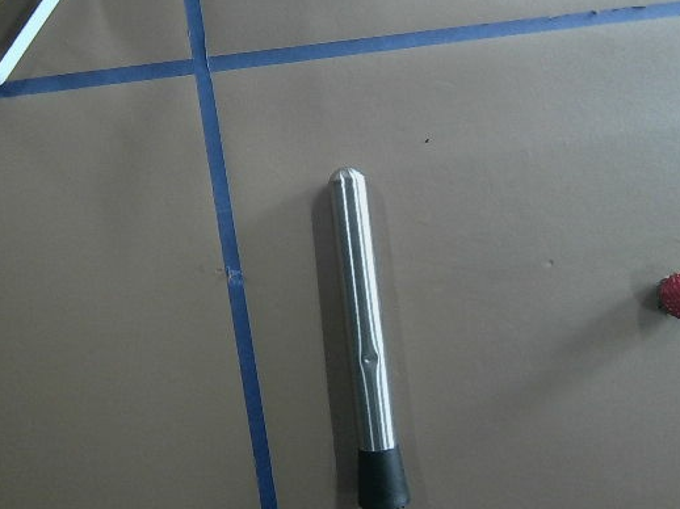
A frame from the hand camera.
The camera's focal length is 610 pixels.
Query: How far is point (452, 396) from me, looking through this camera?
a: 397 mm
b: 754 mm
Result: a
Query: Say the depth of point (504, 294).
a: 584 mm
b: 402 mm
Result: b
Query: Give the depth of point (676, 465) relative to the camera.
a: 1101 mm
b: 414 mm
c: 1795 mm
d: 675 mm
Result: b
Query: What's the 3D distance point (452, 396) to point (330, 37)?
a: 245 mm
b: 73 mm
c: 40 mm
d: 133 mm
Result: a
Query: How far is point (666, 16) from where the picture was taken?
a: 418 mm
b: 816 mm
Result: a
